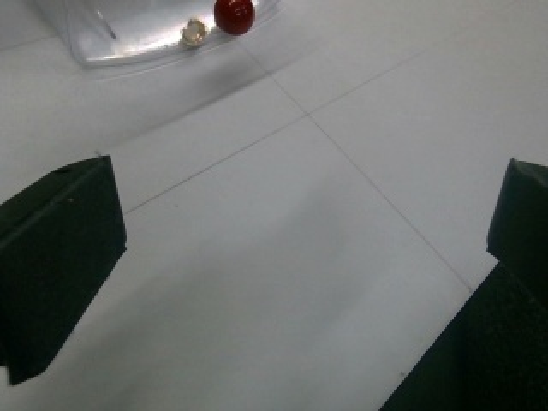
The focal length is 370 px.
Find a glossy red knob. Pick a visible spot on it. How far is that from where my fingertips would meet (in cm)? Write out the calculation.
Where the fingertips would meet: pixel (297, 189), depth ≈ 10.8 cm
Glossy red knob: pixel (238, 24), depth ≈ 15.6 cm
Forward = object depth − fingertip depth = 15.6 − 10.8 = 4.8 cm
Right of the fingertips ≈ -2.2 cm
Down from the fingertips ≈ -7.2 cm
Straight-line distance = √(forward² + right² + down²) = √(4.8² + (-2.2)² + (-7.2)²) = 8.9 cm
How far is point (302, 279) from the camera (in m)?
0.140
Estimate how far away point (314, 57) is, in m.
0.202
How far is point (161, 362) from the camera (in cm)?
11.6
